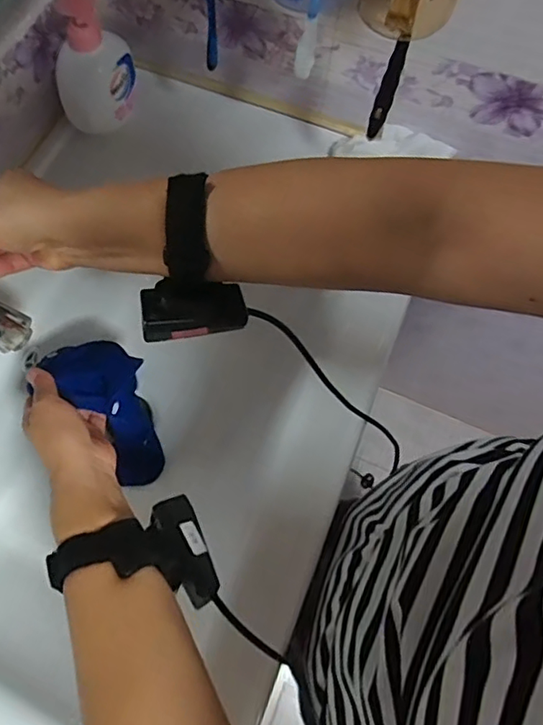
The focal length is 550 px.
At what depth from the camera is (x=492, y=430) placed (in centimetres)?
135.6

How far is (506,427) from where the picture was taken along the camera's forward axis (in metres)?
1.324

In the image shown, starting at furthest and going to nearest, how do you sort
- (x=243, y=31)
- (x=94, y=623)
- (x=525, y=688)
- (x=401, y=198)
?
(x=243, y=31), (x=94, y=623), (x=401, y=198), (x=525, y=688)

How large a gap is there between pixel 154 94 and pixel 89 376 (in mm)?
399

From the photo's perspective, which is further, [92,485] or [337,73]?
[337,73]

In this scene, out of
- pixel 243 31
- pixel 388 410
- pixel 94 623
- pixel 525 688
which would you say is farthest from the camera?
pixel 388 410

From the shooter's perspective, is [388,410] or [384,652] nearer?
[384,652]

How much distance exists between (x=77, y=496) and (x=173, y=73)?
55.6 centimetres

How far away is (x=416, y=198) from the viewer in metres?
0.281

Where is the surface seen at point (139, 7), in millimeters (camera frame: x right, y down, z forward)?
(-161, -435, 598)

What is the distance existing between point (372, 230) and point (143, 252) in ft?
0.453

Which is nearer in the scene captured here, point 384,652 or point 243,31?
point 384,652

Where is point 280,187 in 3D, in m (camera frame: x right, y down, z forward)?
(0.004, -0.099, 0.296)

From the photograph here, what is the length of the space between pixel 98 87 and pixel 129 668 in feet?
1.831

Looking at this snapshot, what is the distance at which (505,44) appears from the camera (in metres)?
0.500

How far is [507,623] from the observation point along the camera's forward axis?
0.249 meters

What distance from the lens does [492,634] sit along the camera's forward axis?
0.252m

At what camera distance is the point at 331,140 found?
665 millimetres

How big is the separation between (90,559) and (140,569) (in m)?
0.032

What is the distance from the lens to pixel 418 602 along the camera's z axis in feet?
1.121

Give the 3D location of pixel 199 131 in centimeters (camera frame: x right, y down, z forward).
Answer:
(-9.4, -30.4, 67.2)

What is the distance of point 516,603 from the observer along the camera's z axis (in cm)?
25.1

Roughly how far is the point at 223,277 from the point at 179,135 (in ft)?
1.393
